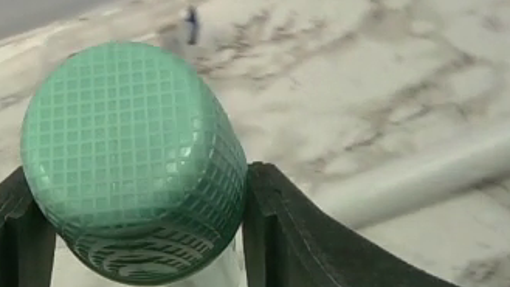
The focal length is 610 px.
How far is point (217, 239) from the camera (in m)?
0.124
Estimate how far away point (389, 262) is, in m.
0.085
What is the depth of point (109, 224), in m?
0.102
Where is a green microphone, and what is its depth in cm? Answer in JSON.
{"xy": [132, 154], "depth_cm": 10.4}
